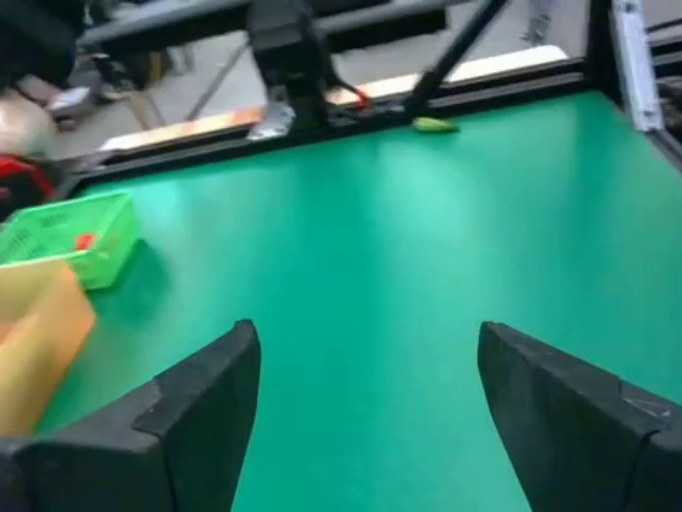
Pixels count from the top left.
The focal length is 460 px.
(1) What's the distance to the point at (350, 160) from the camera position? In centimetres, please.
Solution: approx. 56.2 centimetres
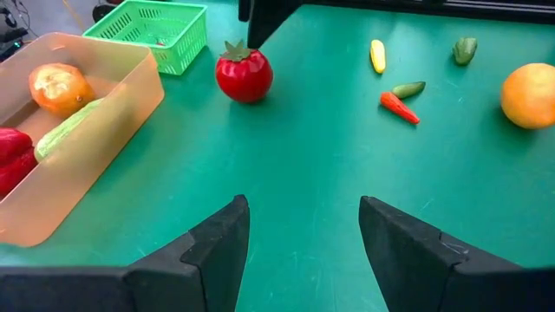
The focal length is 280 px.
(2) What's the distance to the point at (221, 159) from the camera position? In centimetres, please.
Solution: approx. 31.8 centimetres
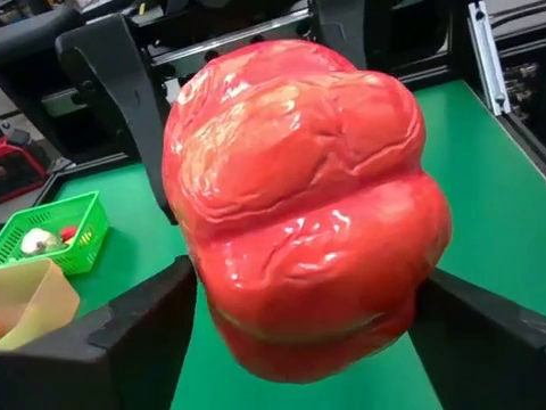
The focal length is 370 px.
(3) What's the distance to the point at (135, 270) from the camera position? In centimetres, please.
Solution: approx. 46.2 centimetres
